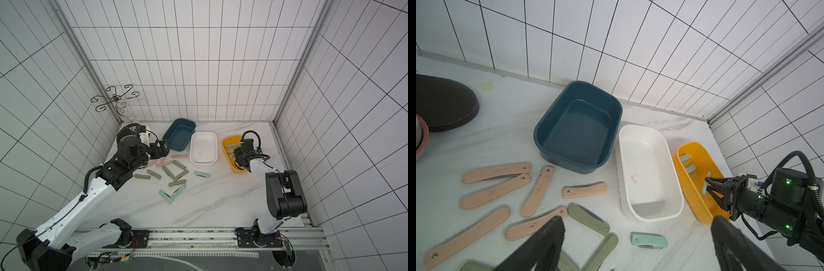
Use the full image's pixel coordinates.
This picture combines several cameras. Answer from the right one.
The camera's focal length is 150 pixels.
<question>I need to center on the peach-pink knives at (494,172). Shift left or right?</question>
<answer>left</answer>
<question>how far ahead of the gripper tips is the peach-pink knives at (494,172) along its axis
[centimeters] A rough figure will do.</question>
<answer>17 centimeters</answer>
